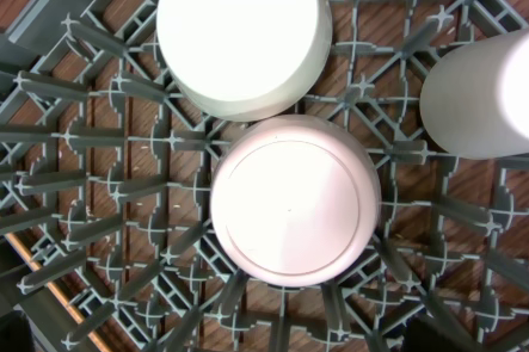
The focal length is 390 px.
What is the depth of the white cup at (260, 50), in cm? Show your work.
True span ≈ 10.6 cm
Opposite edges: (161, 50), (328, 50)
Span in the image = 328 - 161 = 167 px
Distance = focal length × true span / span in the image = 390 × 10.6 / 167 = 24.8 cm
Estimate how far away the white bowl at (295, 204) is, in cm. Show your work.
True span ≈ 9.8 cm
Opposite edges: (228, 153), (362, 249)
Span in the image = √((362 - 228)² + (249 - 153)²) = 165 px
Distance = focal length × true span / span in the image = 390 × 9.8 / 165 = 23.2 cm
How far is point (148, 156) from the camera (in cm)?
34.5
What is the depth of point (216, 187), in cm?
24.2
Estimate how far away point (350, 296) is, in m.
0.31
